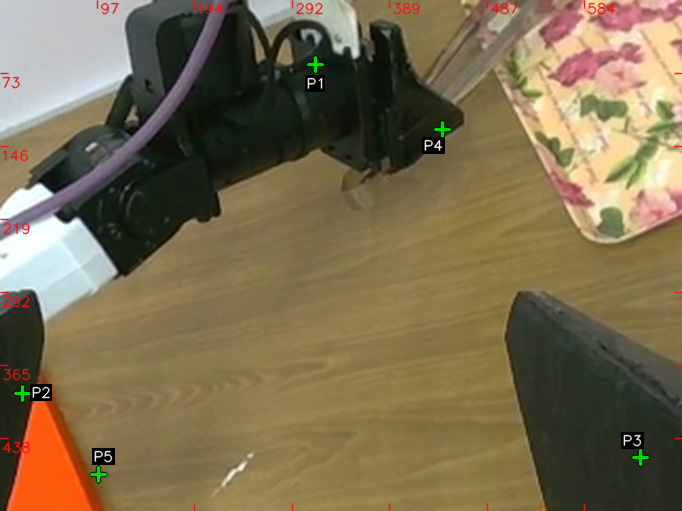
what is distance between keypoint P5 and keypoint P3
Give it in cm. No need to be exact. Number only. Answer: 68
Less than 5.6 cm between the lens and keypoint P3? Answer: no
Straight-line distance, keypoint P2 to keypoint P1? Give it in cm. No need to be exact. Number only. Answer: 42
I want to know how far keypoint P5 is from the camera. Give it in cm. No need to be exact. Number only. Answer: 71
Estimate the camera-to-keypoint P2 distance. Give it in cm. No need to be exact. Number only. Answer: 13
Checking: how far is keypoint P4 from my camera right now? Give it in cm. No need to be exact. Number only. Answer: 59
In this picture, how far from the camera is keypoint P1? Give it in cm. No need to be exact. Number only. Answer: 53
